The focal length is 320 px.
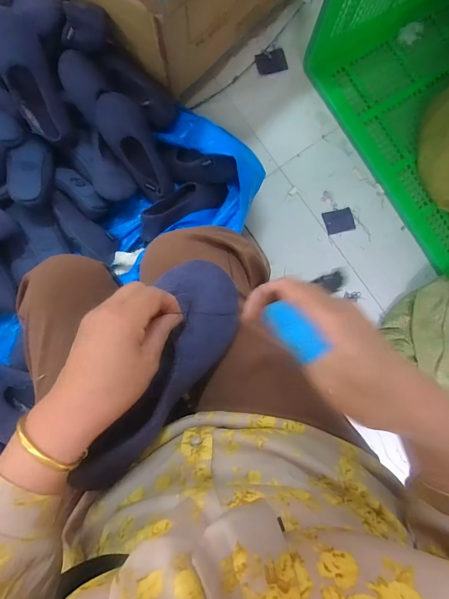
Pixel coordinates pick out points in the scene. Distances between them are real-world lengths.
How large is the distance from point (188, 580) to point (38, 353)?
0.274 m

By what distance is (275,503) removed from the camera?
0.247 m

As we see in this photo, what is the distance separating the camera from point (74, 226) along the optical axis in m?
0.772

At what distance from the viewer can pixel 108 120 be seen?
711 millimetres

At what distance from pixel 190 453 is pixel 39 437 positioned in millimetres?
130

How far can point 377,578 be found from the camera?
0.174m

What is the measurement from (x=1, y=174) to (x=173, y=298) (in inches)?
25.53

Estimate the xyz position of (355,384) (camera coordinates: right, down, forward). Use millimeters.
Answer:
(78, 51, 191)

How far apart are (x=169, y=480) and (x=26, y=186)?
0.689 metres

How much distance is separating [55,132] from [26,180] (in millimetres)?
146

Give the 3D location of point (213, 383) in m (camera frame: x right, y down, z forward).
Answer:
(-0.012, 0.094, 0.359)

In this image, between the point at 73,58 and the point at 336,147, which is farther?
the point at 336,147

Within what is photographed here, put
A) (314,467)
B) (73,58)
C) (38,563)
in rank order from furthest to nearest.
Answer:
(73,58) → (314,467) → (38,563)

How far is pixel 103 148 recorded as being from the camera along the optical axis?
78.0cm

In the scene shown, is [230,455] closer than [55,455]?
No

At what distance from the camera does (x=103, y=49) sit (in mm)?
699

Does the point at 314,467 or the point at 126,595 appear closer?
the point at 126,595

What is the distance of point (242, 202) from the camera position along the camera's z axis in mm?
633

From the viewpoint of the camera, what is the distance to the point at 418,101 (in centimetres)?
85.7

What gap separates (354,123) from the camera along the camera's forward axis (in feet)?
2.896

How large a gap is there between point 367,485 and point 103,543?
0.829ft

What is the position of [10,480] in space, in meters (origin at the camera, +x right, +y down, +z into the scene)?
(-0.141, 0.120, 0.211)

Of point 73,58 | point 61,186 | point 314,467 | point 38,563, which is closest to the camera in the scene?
point 38,563
